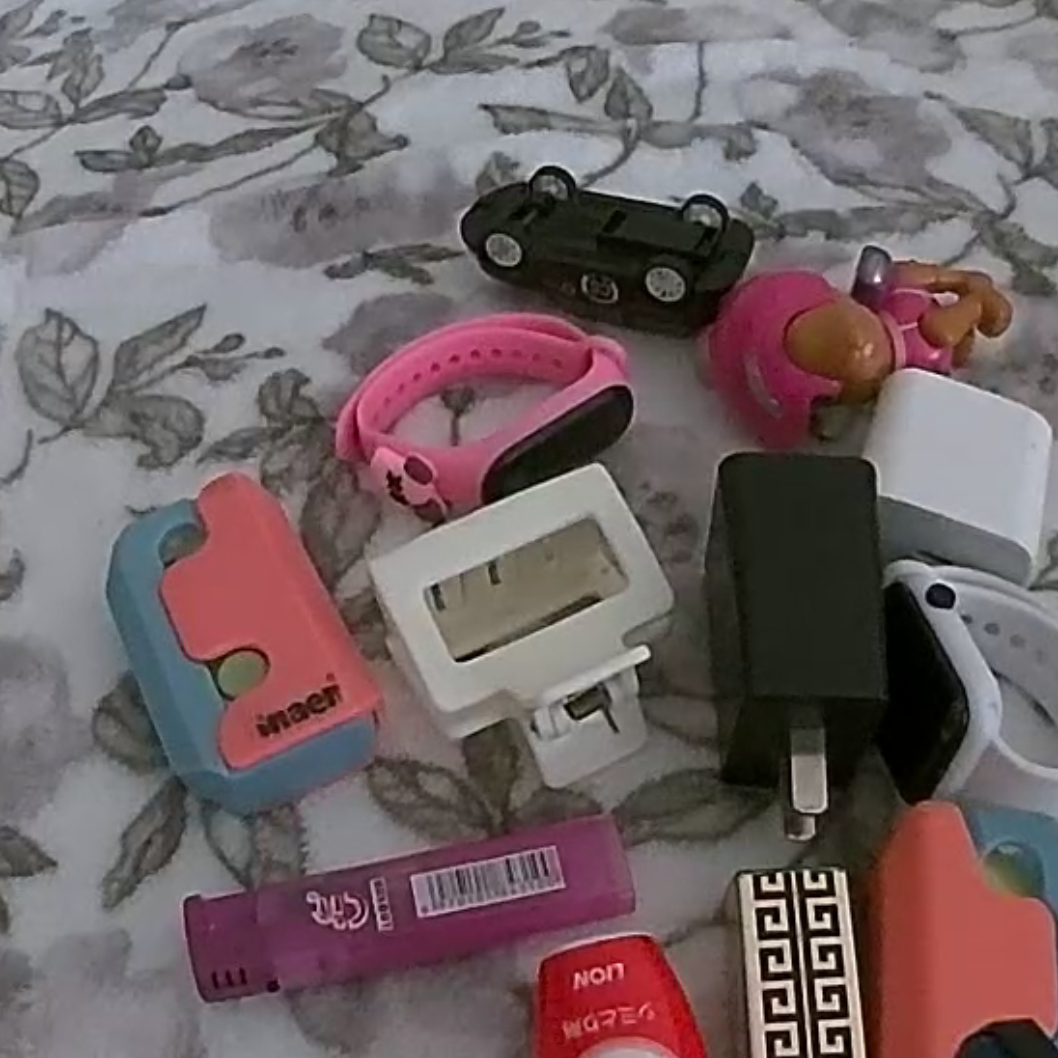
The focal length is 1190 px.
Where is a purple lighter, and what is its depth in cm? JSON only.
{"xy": [416, 910], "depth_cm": 20.8}
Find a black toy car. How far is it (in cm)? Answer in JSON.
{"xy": [651, 265], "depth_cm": 27.2}
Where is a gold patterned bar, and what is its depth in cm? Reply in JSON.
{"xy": [802, 962], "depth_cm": 19.2}
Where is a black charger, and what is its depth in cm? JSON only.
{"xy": [790, 518], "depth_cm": 21.0}
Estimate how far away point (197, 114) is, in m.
0.383
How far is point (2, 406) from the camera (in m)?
0.307
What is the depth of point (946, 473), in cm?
23.0
